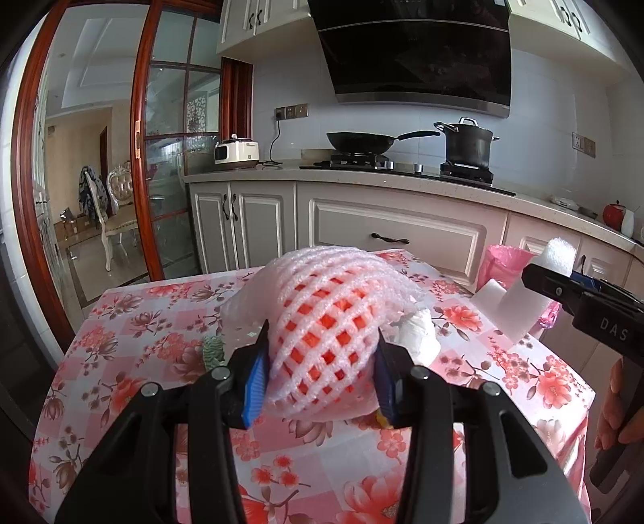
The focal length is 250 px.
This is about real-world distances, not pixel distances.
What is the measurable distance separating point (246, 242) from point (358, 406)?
3.675 ft

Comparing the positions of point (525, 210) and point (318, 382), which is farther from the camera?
point (525, 210)

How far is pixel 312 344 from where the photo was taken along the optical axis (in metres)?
0.10

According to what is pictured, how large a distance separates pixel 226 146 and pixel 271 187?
567mm

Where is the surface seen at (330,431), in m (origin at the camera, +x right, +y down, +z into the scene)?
(0.010, 0.167, 0.211)

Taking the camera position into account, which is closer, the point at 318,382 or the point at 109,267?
the point at 318,382

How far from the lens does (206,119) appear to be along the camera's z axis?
1.35 metres

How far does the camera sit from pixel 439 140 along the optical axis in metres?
1.03

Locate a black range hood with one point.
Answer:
(415, 53)

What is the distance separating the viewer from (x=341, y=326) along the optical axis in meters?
0.10

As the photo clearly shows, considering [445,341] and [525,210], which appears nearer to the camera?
[445,341]

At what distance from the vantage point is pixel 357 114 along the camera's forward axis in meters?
1.18

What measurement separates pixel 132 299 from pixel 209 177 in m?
0.86

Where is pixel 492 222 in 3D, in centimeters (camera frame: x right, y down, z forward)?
(50.5, -12.6, 59.4)

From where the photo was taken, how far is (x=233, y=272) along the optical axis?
534 mm

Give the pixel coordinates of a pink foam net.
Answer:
(322, 325)

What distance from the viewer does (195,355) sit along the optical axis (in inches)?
11.73

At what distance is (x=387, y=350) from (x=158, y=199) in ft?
5.21

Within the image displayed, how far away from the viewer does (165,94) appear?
101.4cm
